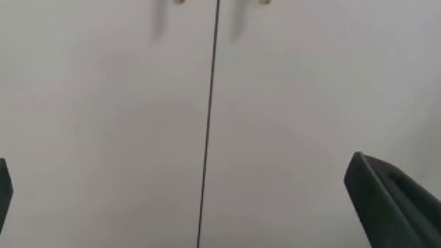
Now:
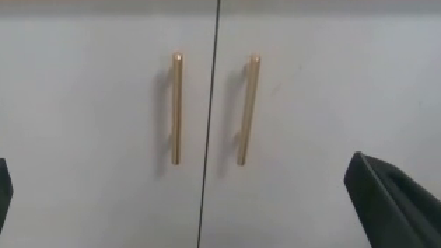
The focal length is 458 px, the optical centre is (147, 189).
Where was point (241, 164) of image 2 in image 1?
[265, 3]
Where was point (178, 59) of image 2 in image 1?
out of view
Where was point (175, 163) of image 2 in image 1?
[180, 1]
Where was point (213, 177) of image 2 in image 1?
[227, 32]
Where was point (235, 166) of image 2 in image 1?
[257, 9]
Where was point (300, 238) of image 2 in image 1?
[333, 131]
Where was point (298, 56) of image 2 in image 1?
out of view
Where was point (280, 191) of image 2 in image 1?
[312, 55]
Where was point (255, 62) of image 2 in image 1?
out of view
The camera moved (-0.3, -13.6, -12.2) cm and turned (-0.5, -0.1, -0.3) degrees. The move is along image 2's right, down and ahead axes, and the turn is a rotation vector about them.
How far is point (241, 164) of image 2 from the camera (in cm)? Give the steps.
In image 1: (265, 3)
Lens distortion: small
Without the rotation = (265, 3) rotated by (0.5, 0.1, 0.3) degrees = (267, -1)
Shift in y = -1 − 164 = -165 px
Pixels from centre = -1 − 189 = -190 px
Depth = (focal length × move down − pixels from centre × move ahead) ÷ shift = (458 × (-13.6) − (-190) × (-12.2)) ÷ (-165) = (-6228.8 − 2318) ÷ (-165) = -8546.8 ÷ (-165) = 51.8 cm
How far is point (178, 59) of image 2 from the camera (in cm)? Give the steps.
In image 1: out of view, so can't triangulate
Estimated depth ≈ 43.3 cm
